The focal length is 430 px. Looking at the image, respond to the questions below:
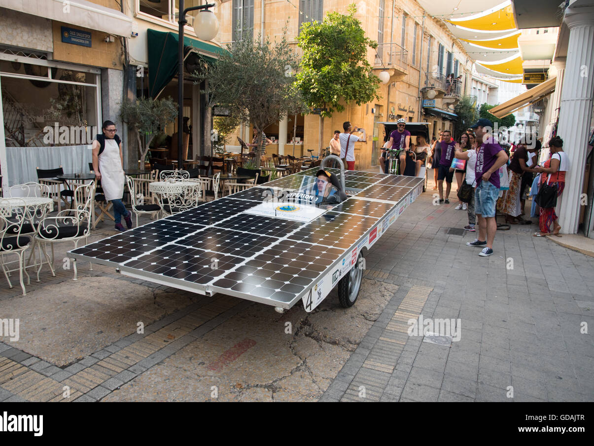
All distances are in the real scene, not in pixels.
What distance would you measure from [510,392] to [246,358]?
1993 mm

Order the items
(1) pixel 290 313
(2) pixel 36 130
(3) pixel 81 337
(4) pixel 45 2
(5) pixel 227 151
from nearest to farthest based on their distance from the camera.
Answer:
(3) pixel 81 337 < (1) pixel 290 313 < (4) pixel 45 2 < (2) pixel 36 130 < (5) pixel 227 151

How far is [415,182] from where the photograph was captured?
7682 mm

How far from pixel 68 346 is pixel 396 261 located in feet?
14.6

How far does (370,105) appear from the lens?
21.0 metres

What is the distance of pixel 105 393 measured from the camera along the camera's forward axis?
2.94 meters

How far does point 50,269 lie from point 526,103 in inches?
650

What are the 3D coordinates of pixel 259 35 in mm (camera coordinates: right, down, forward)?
(-985, -4921, 11273)

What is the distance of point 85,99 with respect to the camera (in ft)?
33.2

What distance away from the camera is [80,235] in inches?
201

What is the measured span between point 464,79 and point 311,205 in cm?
4034

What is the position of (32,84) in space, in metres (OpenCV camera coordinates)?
(-5.52, -2.90, 8.89)

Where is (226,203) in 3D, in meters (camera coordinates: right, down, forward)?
(-0.95, -0.26, 5.74)

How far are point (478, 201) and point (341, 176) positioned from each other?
2.39m

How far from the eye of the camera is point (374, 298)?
4932mm

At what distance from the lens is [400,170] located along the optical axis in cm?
1171

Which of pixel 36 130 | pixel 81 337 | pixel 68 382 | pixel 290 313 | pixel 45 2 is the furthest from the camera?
pixel 36 130

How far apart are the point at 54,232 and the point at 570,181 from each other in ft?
27.6

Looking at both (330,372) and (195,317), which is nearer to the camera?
(330,372)

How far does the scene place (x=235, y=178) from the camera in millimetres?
9234

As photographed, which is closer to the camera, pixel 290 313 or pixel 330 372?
pixel 330 372
